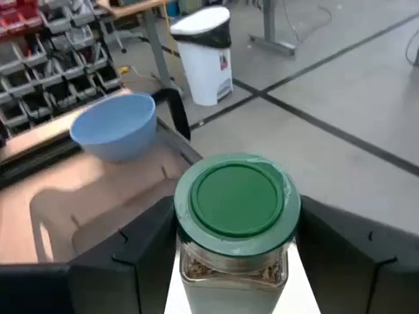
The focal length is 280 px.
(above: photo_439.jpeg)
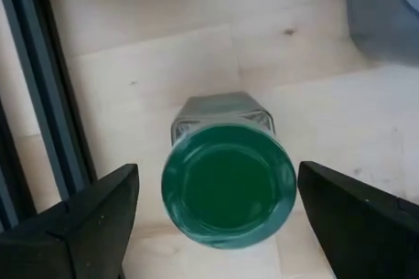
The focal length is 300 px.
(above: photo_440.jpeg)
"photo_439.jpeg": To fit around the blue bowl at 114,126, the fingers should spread 14.4 centimetres.
